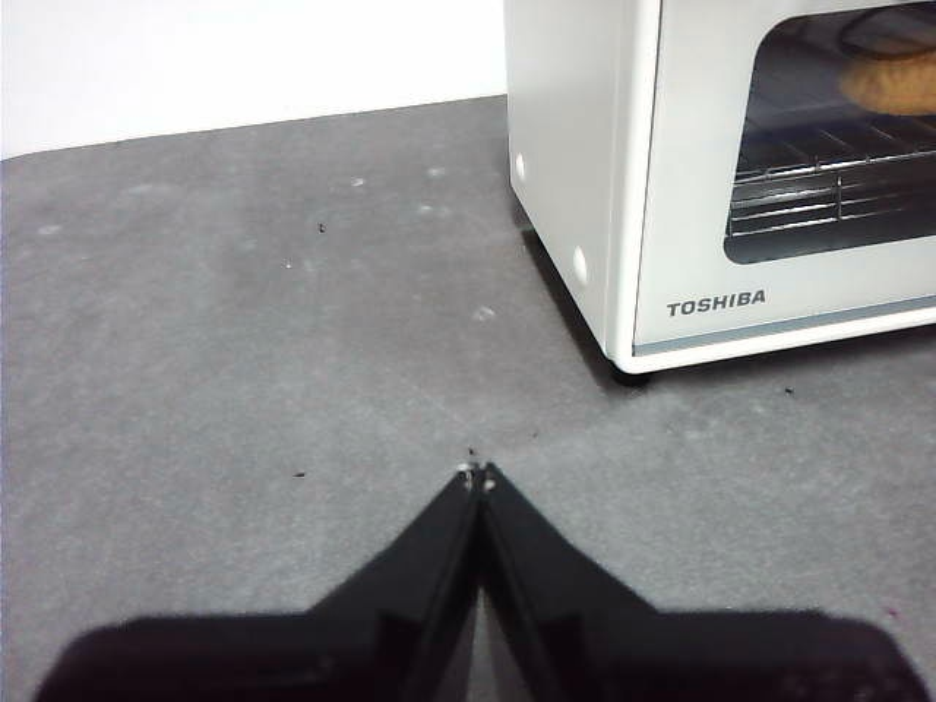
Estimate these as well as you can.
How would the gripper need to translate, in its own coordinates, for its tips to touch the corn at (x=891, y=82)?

Roughly 6.0 inches to the right, 3.1 inches up and 6.4 inches forward.

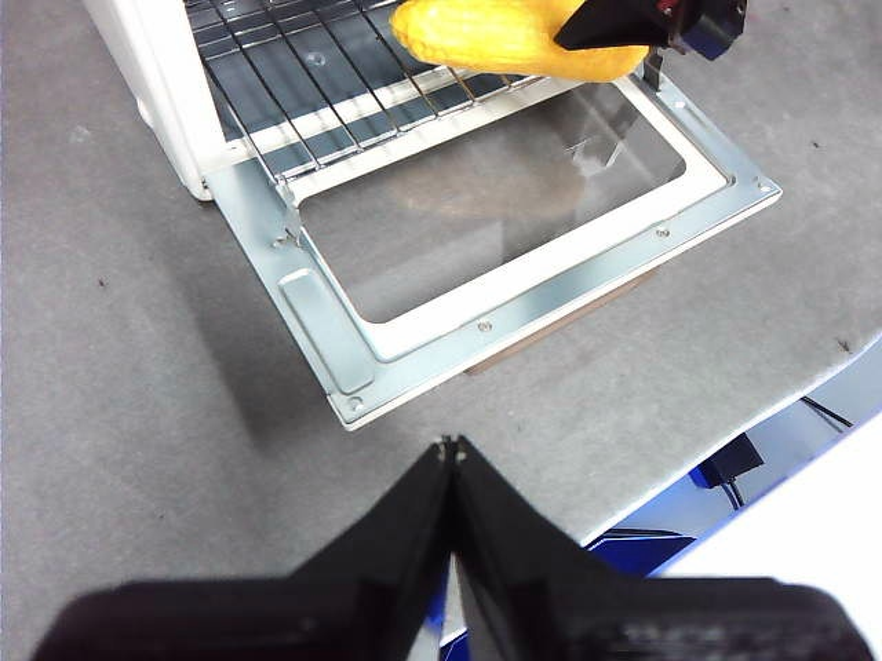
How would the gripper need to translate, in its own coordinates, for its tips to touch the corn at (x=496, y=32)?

Roughly 0.9 inches to the right, 4.0 inches up and 9.6 inches forward.

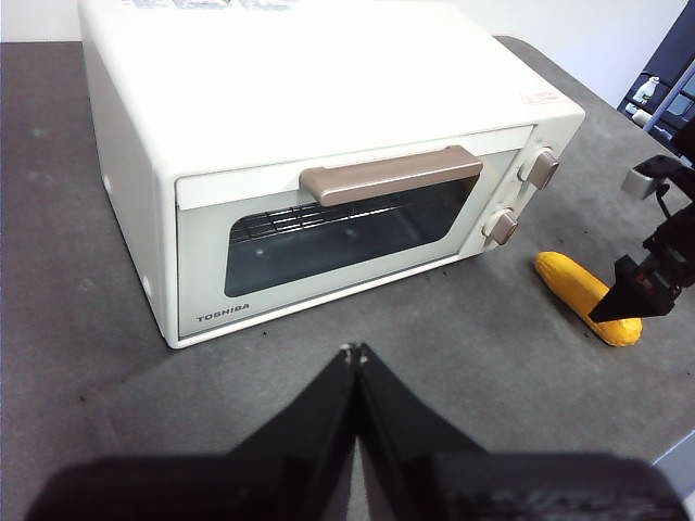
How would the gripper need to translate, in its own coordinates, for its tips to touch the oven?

Roughly 0.8 inches to the left, 0.8 inches up and 7.9 inches forward.

